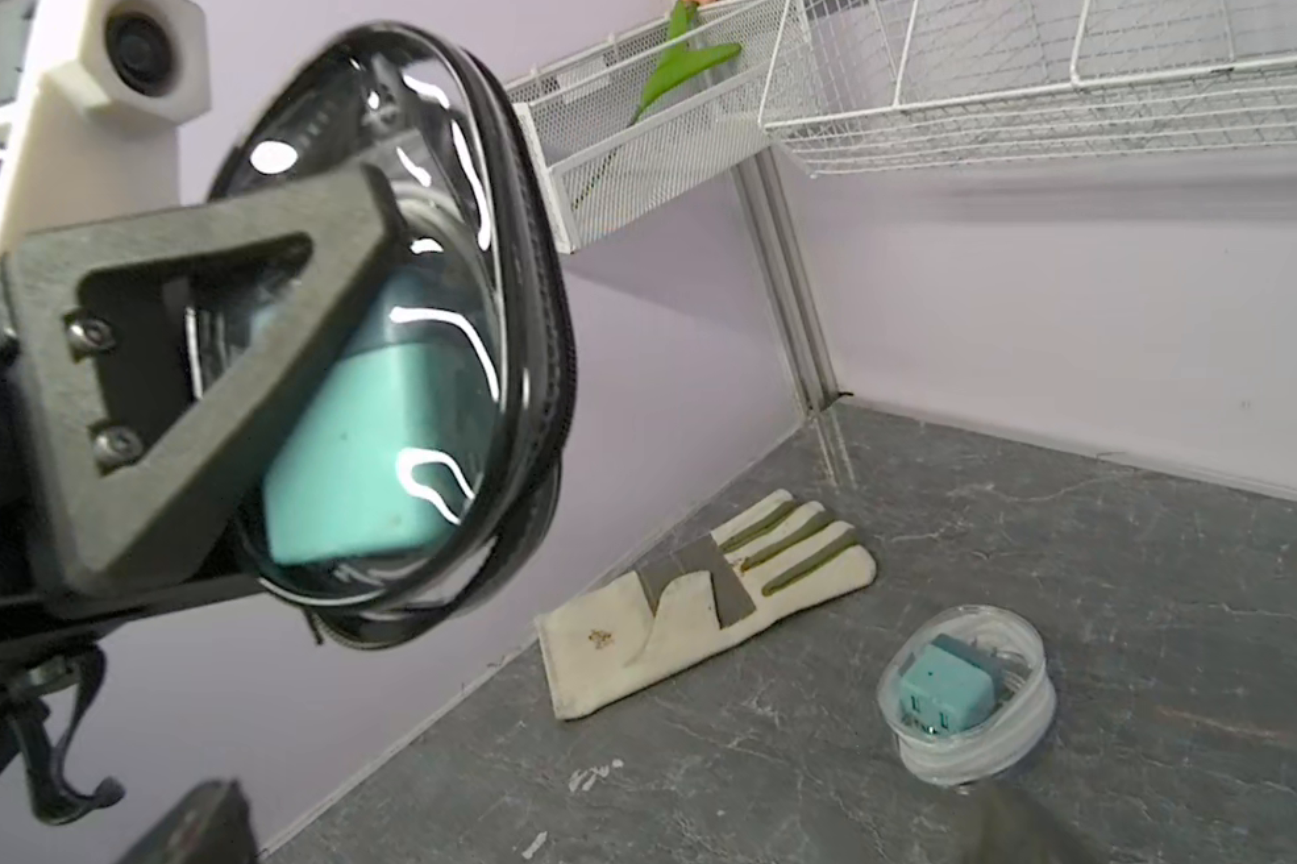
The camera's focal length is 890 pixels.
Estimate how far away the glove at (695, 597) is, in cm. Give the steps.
Actual size ≈ 26.0 cm
Opposite edges: (544, 667), (852, 525)
Size in pixels = √((852 - 544)² + (667 - 525)²) = 339 px
Distance = focal length · actual size / size in pixels = 890 · 26.0 / 339 = 68.3 cm
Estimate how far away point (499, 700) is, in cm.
68.2
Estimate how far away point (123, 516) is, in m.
0.148
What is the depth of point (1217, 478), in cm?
62.0
